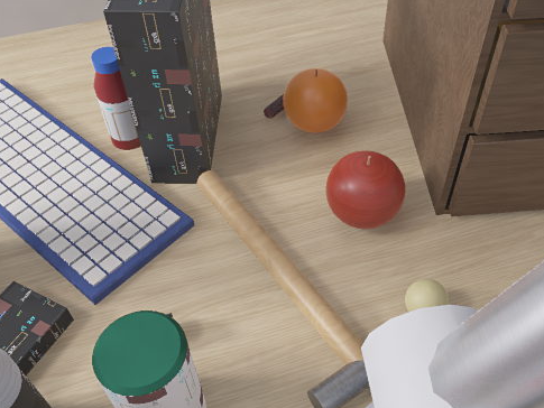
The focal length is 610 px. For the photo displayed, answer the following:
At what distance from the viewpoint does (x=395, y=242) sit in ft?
2.066

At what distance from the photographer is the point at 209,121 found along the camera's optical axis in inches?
27.20

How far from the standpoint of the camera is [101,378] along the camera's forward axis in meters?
0.416

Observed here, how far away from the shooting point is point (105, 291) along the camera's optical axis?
594 mm

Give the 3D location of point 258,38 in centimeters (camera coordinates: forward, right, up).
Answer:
(87.1, -1.8, 23.3)

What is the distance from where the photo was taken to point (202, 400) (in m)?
0.495

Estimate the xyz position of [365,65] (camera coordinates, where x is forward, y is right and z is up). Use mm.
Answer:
(824, 126, 186)

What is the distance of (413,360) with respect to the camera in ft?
1.162

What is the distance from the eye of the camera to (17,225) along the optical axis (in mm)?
645

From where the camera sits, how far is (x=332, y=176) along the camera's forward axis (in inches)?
24.15

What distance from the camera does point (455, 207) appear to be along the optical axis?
2.054 feet
